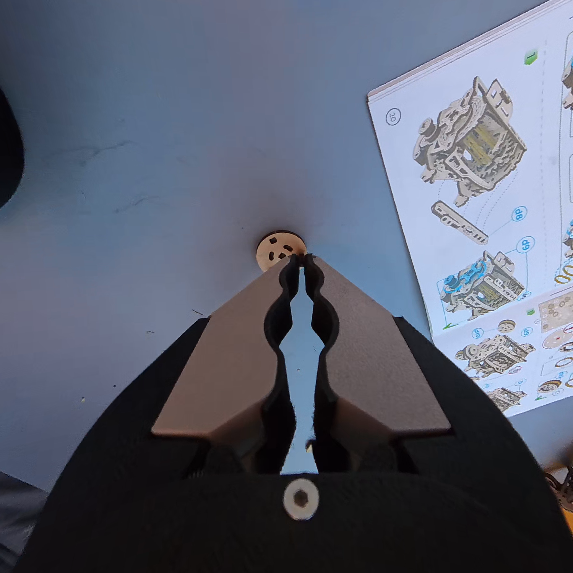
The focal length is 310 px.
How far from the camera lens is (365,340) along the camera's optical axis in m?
0.086

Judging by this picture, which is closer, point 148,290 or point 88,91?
point 88,91

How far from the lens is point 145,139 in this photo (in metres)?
0.125

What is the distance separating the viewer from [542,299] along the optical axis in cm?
18.8

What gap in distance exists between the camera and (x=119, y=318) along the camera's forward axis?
175mm

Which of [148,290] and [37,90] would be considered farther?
[148,290]

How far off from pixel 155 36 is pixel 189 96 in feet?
0.063

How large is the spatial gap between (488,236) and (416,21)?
4.18 inches

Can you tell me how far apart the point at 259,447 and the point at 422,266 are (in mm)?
135

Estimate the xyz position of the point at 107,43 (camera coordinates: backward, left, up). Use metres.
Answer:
(-0.108, 0.060, 0.082)

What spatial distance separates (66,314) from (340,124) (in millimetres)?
166

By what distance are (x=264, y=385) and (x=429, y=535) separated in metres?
0.042

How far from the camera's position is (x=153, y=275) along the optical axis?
161mm

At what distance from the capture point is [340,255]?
0.163 m

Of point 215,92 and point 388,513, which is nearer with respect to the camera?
point 388,513

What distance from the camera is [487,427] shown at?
0.062 meters

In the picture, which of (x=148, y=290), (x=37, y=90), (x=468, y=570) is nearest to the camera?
(x=468, y=570)

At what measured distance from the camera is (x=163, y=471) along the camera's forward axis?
0.195 feet

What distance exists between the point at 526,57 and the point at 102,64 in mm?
159

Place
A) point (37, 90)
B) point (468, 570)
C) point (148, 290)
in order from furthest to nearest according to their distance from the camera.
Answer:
point (148, 290) > point (37, 90) > point (468, 570)

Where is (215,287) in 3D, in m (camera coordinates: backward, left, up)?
(-0.168, 0.037, 0.000)

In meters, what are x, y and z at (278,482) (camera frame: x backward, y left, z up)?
(-0.053, 0.001, -0.033)

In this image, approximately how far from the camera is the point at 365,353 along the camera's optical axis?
0.268 feet
